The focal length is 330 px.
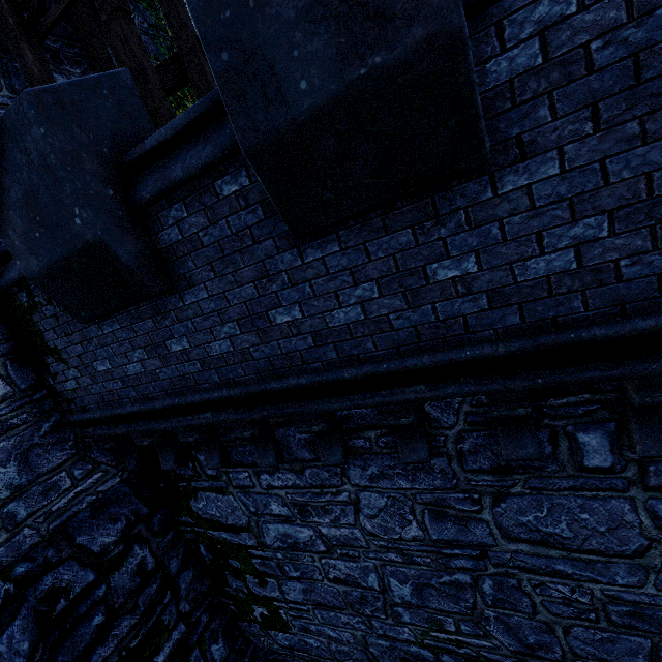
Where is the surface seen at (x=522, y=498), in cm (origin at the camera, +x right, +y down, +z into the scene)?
(200, 174, 345)

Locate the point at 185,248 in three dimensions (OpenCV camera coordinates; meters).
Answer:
(-1.41, -0.80, 3.22)

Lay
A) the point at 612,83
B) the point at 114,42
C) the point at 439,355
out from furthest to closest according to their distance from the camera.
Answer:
the point at 114,42 → the point at 439,355 → the point at 612,83

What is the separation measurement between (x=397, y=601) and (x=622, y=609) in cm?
265

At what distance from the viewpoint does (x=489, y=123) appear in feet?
6.68

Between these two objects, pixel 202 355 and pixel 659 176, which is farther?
pixel 202 355

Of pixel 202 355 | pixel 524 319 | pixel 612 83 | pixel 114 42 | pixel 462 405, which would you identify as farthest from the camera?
pixel 114 42

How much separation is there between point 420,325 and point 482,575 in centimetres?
351

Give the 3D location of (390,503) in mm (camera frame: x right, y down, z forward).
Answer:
(743, 2152, 4137)

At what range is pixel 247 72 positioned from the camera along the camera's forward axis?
1.94 metres

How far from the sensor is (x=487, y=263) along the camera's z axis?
232 centimetres

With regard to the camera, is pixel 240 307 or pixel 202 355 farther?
pixel 202 355

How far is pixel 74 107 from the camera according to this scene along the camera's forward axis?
9.54ft

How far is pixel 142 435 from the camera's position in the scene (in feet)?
16.0

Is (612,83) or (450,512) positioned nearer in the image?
(612,83)

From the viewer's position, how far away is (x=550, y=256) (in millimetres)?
2170

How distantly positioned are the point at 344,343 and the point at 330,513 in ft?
9.63

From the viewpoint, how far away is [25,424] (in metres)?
4.95

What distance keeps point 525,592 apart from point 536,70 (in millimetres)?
5085

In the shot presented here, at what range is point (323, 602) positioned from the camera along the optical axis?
5.47 metres

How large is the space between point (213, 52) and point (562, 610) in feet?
20.3

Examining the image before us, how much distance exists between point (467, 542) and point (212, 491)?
153 inches

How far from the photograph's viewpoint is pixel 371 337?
2.85m
